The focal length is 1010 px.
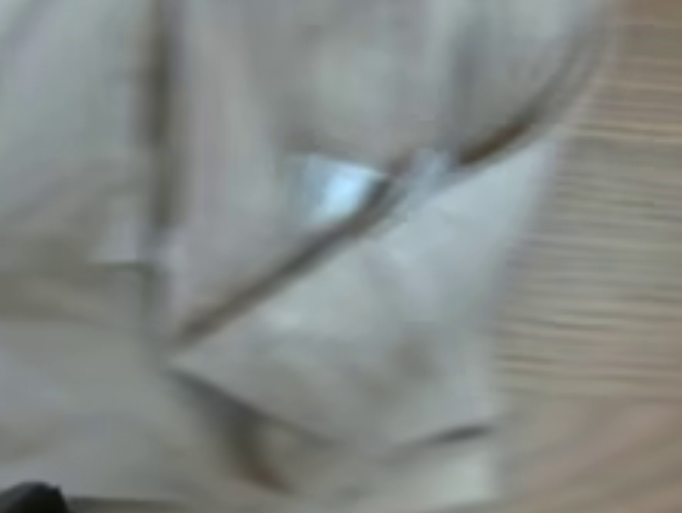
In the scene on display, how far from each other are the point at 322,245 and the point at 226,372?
0.05 meters

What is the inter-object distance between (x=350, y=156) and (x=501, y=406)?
3.84 inches

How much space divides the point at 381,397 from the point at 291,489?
0.132 ft

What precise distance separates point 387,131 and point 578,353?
9.9cm

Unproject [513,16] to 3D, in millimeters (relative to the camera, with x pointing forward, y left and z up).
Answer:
(338, -59, 82)

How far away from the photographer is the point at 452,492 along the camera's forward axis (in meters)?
0.34

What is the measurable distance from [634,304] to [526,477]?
0.07 metres

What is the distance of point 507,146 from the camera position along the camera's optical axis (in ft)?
1.11

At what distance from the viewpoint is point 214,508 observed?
0.34 metres

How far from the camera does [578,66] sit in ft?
1.11

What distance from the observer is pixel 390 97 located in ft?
1.11

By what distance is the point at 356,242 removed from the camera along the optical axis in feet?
1.11

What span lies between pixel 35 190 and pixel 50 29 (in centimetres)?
5.2

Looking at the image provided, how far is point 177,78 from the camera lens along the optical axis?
33.8cm

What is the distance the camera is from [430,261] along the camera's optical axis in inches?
13.29

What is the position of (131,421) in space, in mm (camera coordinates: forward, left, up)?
(339, 63, -51)

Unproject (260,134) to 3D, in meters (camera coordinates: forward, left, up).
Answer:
(0.338, 0.025, 0.040)

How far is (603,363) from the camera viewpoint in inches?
13.26
